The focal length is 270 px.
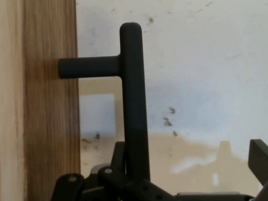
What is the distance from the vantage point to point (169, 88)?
0.25 m

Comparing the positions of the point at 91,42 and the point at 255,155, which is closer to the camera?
the point at 255,155

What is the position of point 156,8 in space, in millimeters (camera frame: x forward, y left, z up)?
(254, -20, 85)

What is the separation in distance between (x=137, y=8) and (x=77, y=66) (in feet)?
0.35

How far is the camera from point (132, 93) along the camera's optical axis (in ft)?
0.54

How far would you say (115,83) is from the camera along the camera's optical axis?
0.819 feet

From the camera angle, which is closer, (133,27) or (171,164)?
(133,27)

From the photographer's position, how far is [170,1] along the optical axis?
25.4 cm

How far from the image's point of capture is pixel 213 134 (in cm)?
23.9

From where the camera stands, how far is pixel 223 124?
0.24 meters

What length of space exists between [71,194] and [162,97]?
150 millimetres

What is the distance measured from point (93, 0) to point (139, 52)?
0.12 m

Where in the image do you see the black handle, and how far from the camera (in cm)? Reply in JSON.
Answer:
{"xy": [133, 106], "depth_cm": 16.5}

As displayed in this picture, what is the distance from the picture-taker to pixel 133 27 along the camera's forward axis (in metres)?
0.17

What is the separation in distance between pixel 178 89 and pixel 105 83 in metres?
0.07

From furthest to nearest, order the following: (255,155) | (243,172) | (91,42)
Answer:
(91,42) > (243,172) > (255,155)

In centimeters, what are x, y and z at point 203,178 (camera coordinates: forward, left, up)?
(23.6, -5.9, -6.7)

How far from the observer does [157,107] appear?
245mm
